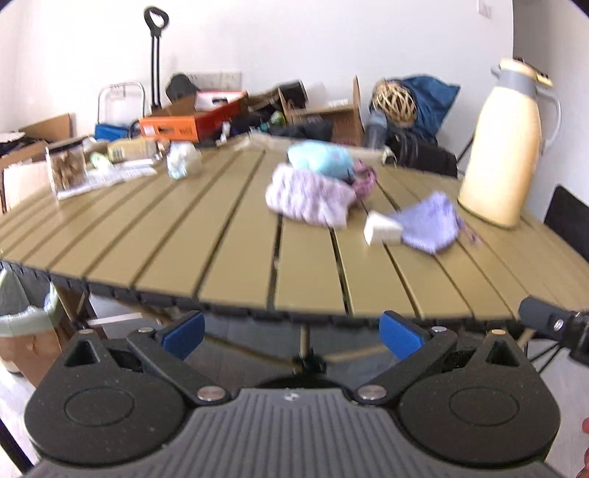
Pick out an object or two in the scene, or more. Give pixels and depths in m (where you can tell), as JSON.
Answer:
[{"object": "lilac knitted cloth", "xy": [431, 224], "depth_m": 0.342}, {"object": "ribbed olive slatted table", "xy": [206, 235], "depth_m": 0.287}, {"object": "smooth cream thermos jug", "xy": [504, 147], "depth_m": 0.350}, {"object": "clear jar", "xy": [68, 169]}]

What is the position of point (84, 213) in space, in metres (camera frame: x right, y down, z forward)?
(-0.303, -0.046, 0.314)

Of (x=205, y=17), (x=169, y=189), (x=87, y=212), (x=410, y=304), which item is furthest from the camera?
(x=205, y=17)

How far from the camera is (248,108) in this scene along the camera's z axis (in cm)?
91.4

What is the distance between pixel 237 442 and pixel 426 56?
1432 millimetres

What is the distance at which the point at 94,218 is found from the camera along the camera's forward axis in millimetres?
304

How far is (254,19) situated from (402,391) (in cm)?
133.5

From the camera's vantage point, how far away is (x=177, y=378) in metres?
0.064

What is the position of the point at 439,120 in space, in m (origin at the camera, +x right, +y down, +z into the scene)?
(0.602, -0.516, 0.932)

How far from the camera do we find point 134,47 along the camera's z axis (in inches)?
35.53

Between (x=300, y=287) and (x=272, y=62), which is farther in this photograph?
(x=272, y=62)

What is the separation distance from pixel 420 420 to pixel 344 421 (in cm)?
1.7

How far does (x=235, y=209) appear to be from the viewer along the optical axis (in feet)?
1.143

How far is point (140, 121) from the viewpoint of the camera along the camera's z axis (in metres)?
0.694

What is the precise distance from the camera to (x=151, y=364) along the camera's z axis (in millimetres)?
69

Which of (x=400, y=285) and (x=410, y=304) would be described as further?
(x=400, y=285)

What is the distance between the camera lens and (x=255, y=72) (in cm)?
102.8

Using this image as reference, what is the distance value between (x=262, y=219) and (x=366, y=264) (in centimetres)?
13.8
